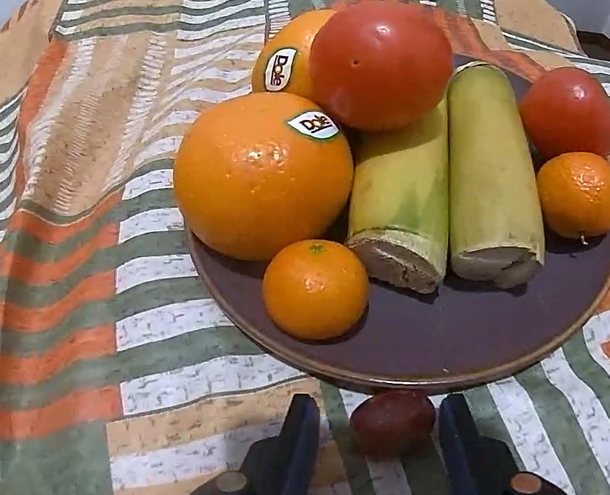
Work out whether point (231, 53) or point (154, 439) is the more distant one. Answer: point (231, 53)
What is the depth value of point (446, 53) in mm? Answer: 123
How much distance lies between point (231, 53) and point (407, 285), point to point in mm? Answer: 212
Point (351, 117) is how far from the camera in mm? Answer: 136
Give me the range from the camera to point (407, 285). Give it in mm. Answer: 141
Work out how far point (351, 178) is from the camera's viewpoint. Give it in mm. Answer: 146
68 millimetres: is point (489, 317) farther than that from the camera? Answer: Yes
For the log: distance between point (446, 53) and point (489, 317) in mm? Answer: 96
